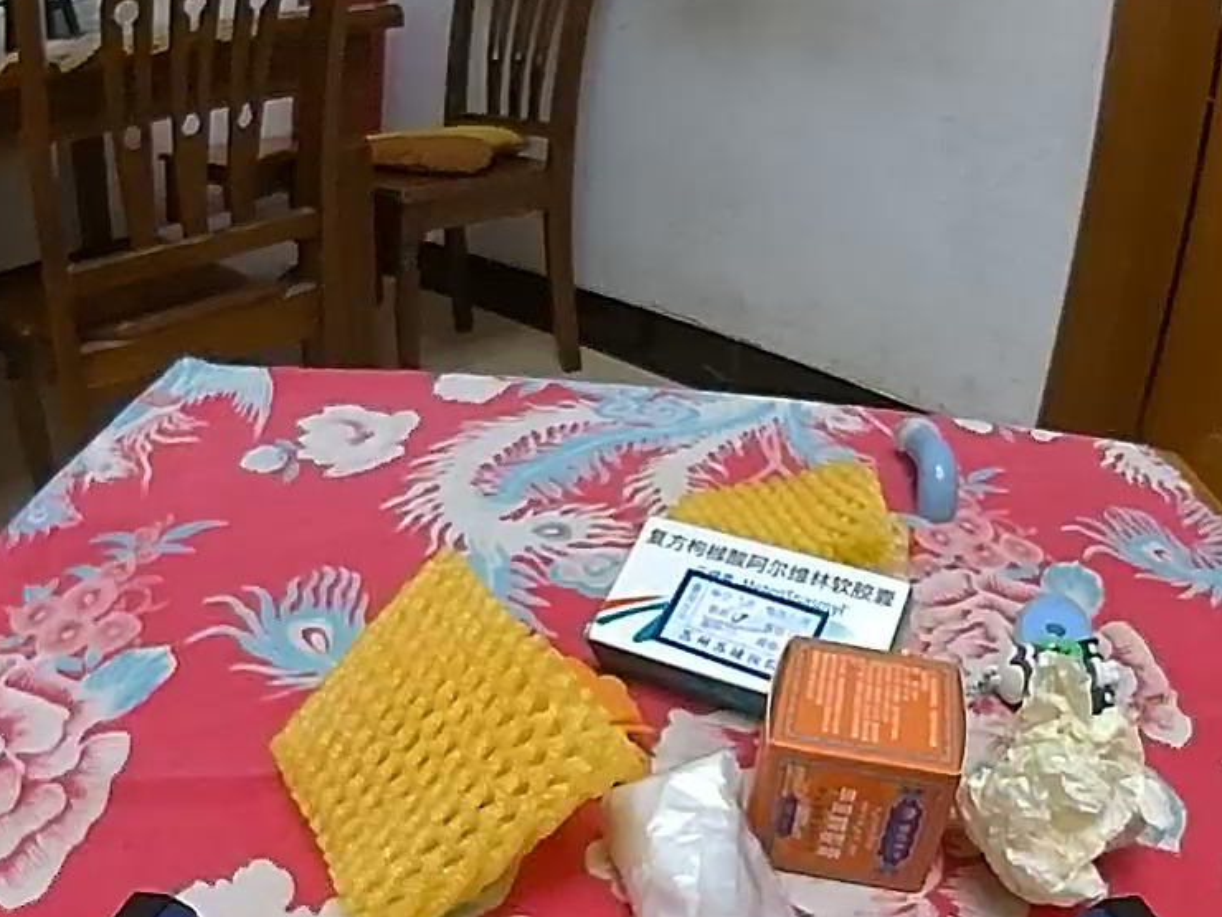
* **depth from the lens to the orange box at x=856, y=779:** 23.6 cm
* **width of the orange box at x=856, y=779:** 4.8 cm
